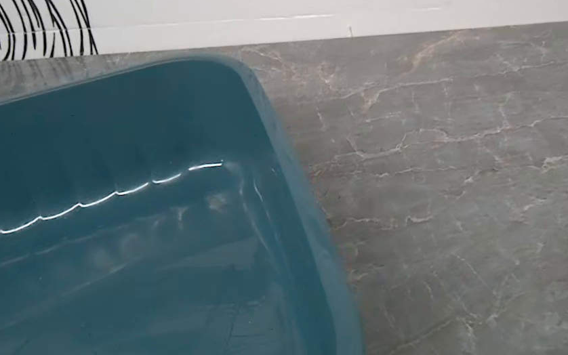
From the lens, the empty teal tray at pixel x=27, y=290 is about 27.1 centimeters away.
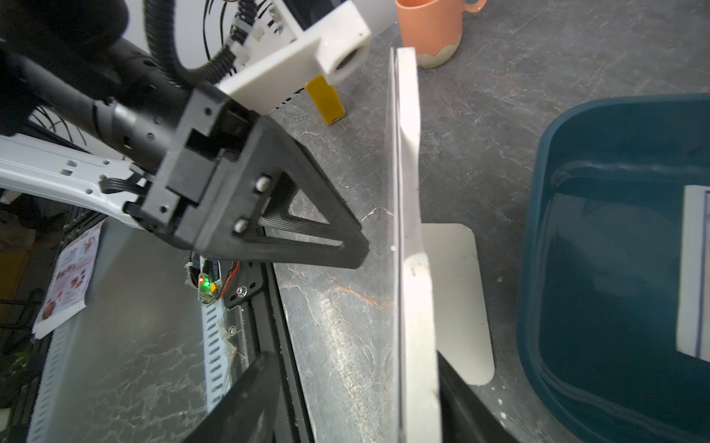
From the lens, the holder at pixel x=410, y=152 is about 9.3 centimeters away.
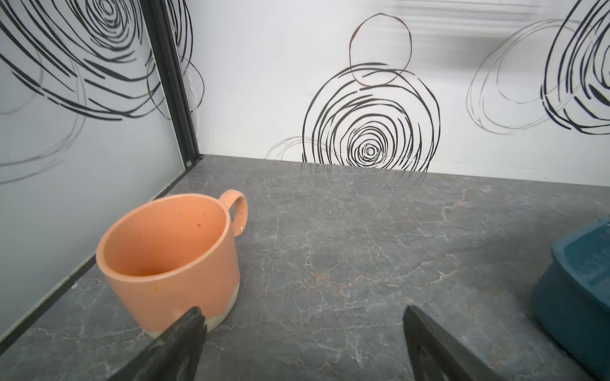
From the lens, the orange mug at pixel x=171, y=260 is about 21.2 centimeters away.
